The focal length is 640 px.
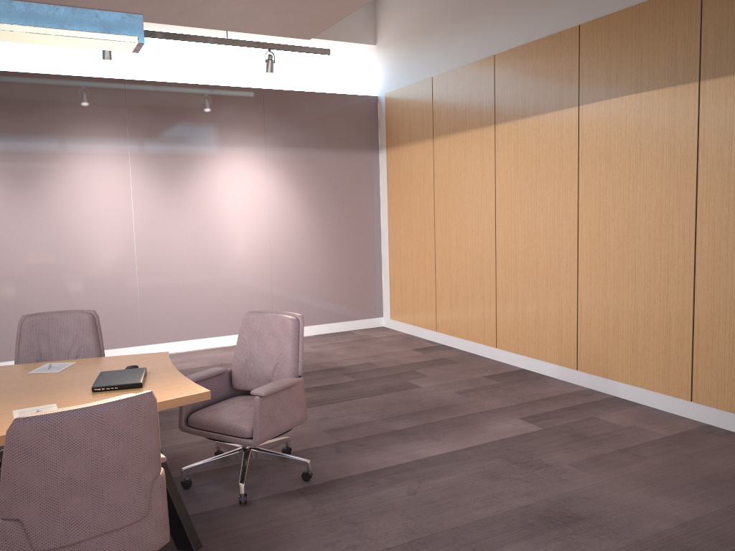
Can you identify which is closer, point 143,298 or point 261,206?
point 143,298

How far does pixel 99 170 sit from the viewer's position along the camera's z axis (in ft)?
22.3

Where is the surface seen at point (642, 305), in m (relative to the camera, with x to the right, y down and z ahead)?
(2.11, 0.23, 4.90)

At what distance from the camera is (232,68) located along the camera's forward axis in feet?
25.3

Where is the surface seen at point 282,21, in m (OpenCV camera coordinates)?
(-0.68, -2.04, 5.11)

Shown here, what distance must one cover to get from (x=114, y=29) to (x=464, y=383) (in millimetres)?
4007

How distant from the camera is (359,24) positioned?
8096 millimetres

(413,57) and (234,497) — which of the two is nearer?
(234,497)

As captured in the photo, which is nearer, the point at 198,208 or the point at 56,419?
the point at 56,419

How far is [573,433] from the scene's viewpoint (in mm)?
4377

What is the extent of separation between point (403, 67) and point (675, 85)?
381 centimetres

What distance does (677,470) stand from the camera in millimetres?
3734

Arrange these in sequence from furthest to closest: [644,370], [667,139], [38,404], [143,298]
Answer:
[143,298]
[644,370]
[667,139]
[38,404]

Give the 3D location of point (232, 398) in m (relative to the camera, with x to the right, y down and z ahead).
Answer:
(-0.83, 0.76, 3.92)

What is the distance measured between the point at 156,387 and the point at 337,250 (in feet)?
17.2

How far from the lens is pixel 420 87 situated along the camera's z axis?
290 inches

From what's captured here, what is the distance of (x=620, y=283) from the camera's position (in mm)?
5063

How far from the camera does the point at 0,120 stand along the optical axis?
6.33 metres

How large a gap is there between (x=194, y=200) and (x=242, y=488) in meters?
4.55

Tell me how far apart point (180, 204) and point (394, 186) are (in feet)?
8.60

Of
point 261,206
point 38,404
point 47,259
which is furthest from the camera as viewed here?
point 261,206

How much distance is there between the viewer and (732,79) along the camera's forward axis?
4154 mm

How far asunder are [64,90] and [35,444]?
18.3 ft
